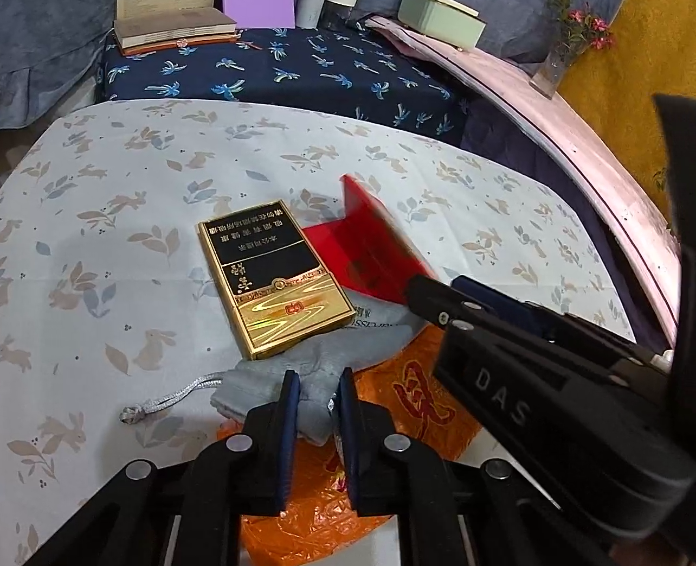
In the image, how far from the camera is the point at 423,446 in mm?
74

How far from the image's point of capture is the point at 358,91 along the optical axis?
1.557ft

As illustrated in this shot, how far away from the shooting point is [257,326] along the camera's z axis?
15.0 cm

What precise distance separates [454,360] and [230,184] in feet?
0.66

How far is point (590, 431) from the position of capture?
4.9cm

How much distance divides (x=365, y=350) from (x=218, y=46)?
57.0cm

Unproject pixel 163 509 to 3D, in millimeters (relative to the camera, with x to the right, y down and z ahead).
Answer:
(-41, 52, 54)

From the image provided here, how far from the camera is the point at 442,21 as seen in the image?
59.2 cm

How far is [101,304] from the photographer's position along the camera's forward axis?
0.475 ft

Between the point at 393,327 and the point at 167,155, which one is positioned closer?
the point at 393,327

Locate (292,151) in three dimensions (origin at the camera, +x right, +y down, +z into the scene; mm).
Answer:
(-45, -111, 263)

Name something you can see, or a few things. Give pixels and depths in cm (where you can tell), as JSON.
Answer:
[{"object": "table", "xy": [62, 287], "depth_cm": 14.0}, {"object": "grey drawstring pouch", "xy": [317, 369]}, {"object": "crumpled orange plastic bag", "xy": [404, 401], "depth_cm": 13.4}]

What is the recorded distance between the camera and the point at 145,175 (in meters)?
0.20

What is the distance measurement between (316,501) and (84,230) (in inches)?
8.14

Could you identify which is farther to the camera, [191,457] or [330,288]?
[330,288]

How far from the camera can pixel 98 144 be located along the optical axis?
0.694ft

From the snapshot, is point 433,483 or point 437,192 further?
point 437,192
